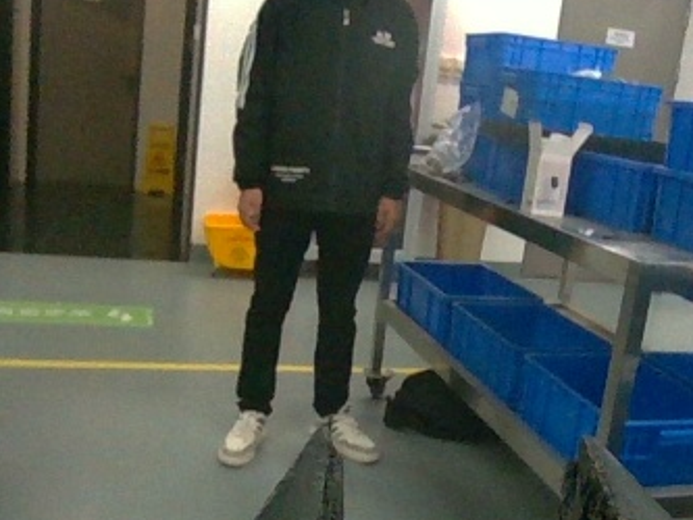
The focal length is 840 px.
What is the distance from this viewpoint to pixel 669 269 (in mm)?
1605

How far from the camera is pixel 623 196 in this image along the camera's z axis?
6.818ft

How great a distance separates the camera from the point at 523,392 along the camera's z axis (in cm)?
207.1

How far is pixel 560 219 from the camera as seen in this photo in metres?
2.079

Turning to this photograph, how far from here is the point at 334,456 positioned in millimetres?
94

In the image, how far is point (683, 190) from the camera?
190.4 centimetres

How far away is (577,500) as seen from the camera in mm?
91

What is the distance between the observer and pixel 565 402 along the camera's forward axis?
1.881 metres

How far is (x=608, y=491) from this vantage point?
83 mm
